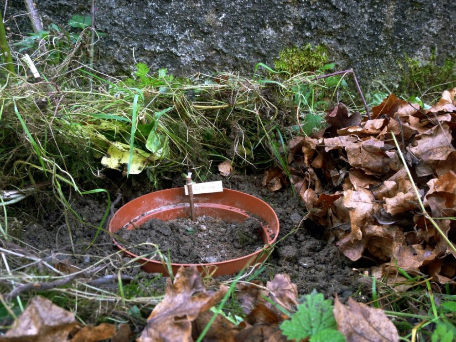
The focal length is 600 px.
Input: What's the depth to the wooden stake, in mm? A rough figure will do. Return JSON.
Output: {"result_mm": 897}
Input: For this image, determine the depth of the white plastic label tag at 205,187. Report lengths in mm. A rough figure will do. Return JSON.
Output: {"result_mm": 909}
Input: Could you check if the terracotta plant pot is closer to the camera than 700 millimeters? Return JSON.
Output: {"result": false}
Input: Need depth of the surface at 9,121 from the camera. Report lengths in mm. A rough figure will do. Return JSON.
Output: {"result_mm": 838}
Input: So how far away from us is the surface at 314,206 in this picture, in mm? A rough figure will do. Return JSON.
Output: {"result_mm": 871}
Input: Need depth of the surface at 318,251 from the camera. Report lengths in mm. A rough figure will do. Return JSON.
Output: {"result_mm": 837}
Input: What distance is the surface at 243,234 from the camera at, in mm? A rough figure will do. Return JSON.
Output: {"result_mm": 857}
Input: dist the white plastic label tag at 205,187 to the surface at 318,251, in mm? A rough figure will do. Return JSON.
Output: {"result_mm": 195}
